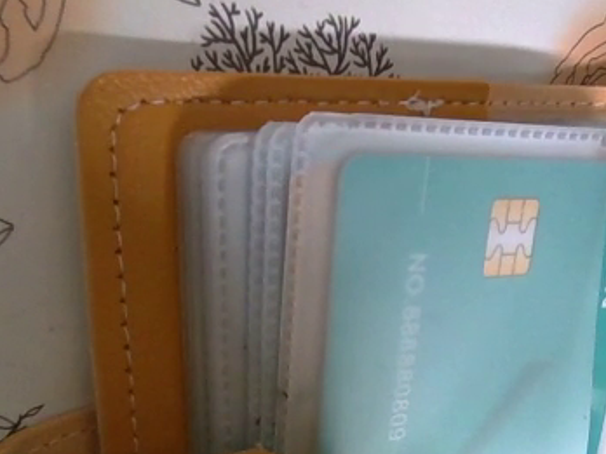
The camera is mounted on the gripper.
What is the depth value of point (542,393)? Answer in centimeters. 10.2cm
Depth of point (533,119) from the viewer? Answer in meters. 0.105m
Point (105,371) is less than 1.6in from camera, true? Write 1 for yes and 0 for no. 0
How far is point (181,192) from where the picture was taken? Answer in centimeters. 8.1cm
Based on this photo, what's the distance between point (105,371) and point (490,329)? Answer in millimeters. 52mm
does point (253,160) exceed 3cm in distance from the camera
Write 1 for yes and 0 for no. 1
